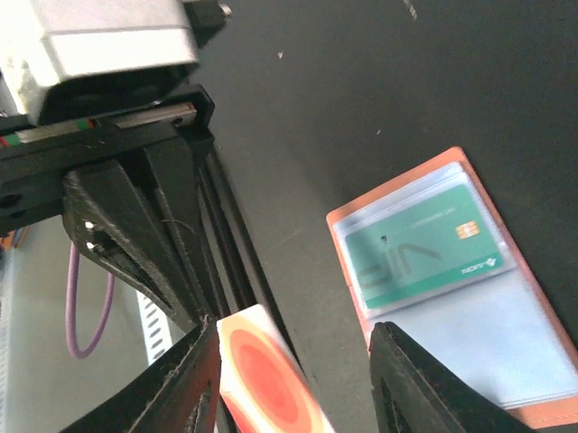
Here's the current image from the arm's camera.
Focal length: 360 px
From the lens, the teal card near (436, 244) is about 8 inches away.
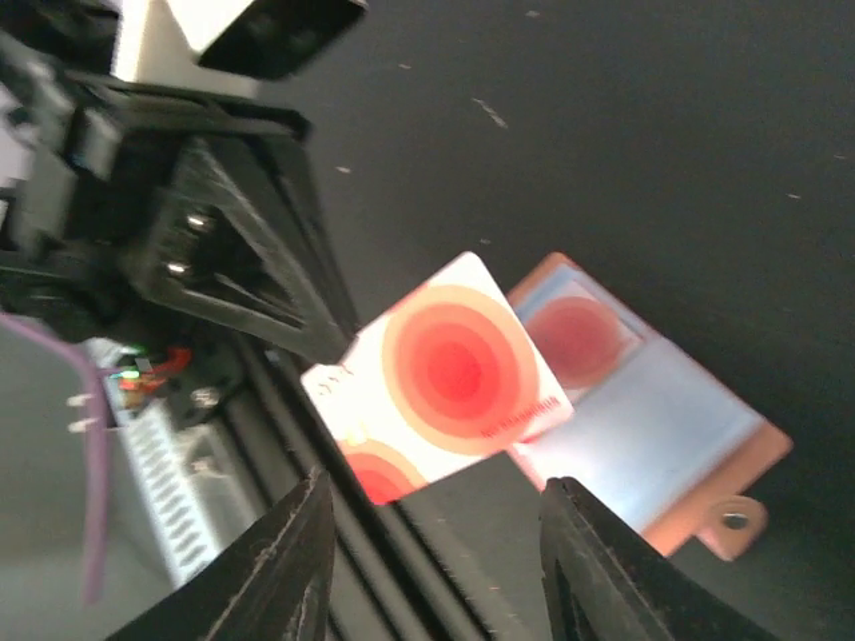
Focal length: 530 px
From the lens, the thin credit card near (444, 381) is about 6 inches away.
